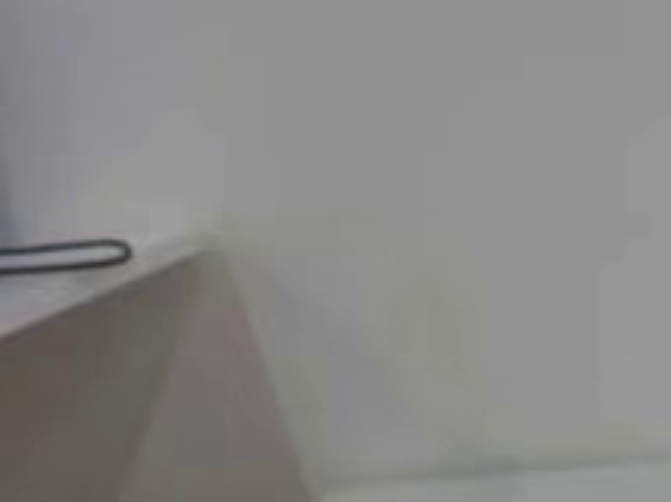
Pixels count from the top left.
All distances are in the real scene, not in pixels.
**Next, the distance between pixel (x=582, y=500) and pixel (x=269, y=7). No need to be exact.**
0.40 m

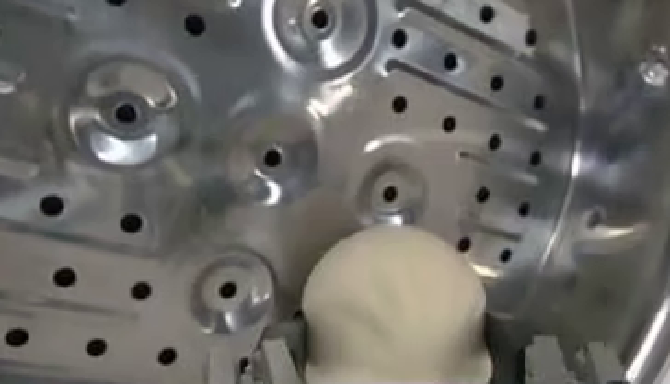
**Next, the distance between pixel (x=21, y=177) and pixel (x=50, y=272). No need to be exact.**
0.03 m

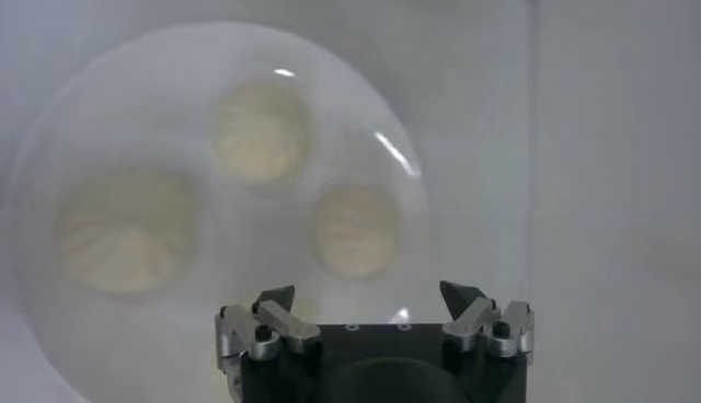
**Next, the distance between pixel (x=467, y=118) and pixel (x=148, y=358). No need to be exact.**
0.41 m

